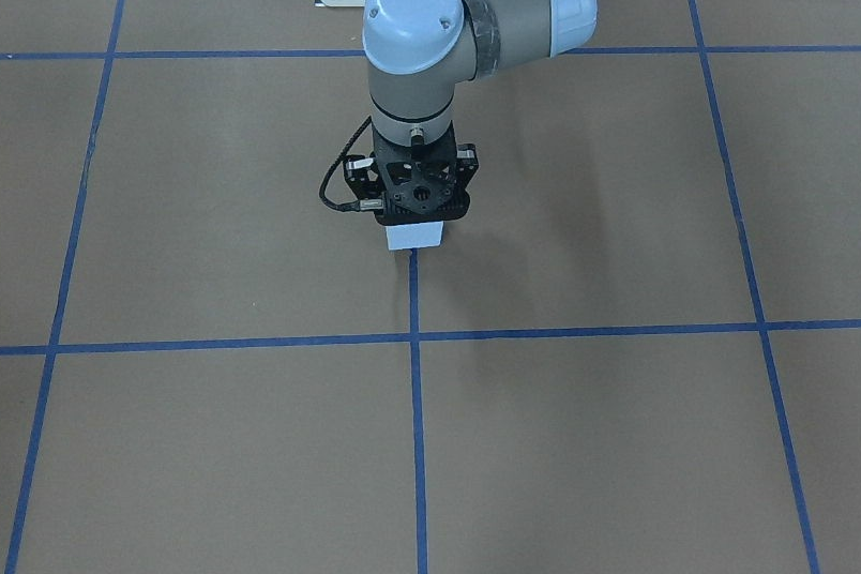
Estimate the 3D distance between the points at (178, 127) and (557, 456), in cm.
60.9
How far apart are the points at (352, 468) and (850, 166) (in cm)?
72.8
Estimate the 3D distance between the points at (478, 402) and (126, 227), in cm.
46.2
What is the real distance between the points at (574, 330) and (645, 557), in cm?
24.6
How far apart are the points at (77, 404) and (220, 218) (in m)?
0.253
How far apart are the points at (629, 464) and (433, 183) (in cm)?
37.4
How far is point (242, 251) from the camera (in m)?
0.870
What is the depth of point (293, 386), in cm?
80.6
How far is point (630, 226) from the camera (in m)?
0.906
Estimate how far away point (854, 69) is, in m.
1.020
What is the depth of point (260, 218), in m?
0.883
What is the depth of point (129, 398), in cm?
79.2
